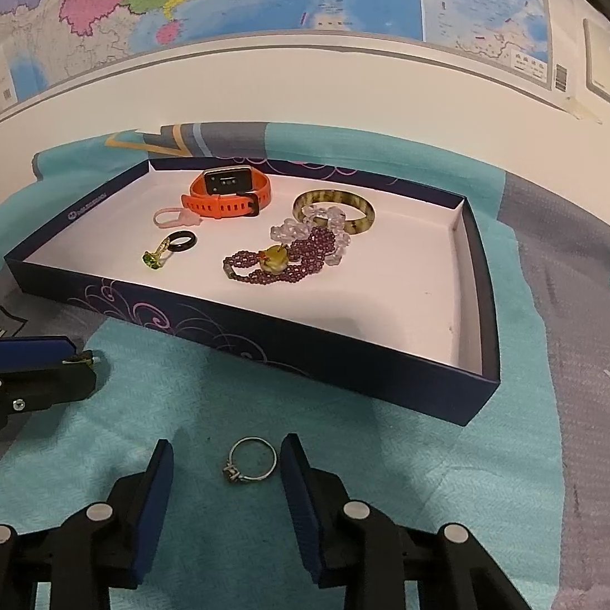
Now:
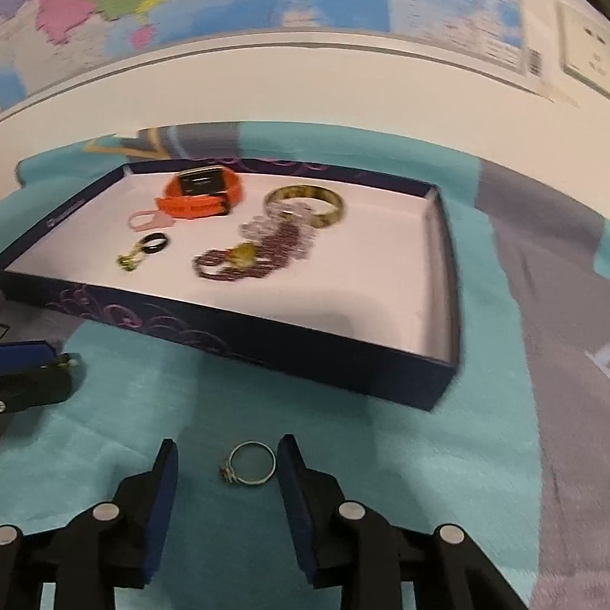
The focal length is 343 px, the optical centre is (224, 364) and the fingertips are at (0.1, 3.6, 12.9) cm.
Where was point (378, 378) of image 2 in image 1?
[416, 390]
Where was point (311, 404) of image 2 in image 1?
[346, 414]
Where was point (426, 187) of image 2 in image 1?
[456, 198]
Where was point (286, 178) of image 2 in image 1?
[315, 181]
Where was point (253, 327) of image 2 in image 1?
[288, 334]
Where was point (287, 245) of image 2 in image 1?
[321, 250]
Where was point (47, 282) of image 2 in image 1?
[70, 276]
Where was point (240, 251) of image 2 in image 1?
[272, 254]
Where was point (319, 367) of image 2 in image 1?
[357, 377]
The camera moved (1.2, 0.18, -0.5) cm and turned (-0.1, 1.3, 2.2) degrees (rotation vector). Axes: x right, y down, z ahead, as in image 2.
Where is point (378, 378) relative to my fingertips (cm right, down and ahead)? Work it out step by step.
Match in image 1: (416, 390)
Lens distortion: too large to triangulate
Depth ~ 12.4 cm
Right of the camera ~ 6.0 cm
Down from the camera ~ 0.6 cm
From the fingertips = (right, down, depth) - fingertips = (6.0, 0.6, 12.4) - (0.1, 3.6, 12.9) = (5.9, -3.0, -0.5) cm
Between the fingers? no
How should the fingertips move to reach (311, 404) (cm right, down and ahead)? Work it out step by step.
Match in image 1: (346, 414)
Lens distortion: too large to triangulate
Depth ~ 13.8 cm
Right of the camera = (x - centre x) * depth / focal length = (311 - 224) * 13.8 / 343 = 3.5 cm
Down from the camera = (y - centre y) * depth / focal length = (404 - 364) * 13.8 / 343 = 1.6 cm
From the fingertips = (right, down, depth) - fingertips = (3.5, 1.6, 13.8) - (0.1, 3.6, 12.9) = (3.4, -2.0, 0.9) cm
Between the fingers? maybe
